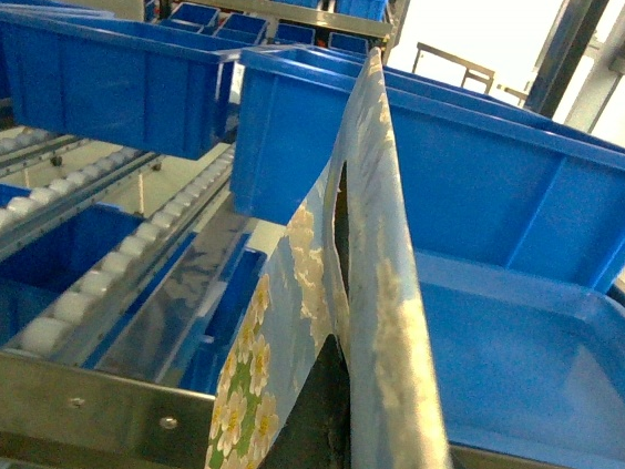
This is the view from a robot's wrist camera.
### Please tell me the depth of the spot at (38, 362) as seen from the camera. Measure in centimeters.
25

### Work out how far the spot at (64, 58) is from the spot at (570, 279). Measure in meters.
0.70

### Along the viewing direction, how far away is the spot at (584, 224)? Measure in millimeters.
445

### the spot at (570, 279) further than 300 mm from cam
Yep.

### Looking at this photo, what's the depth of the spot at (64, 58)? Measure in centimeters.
62

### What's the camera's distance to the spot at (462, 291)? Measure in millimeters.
468

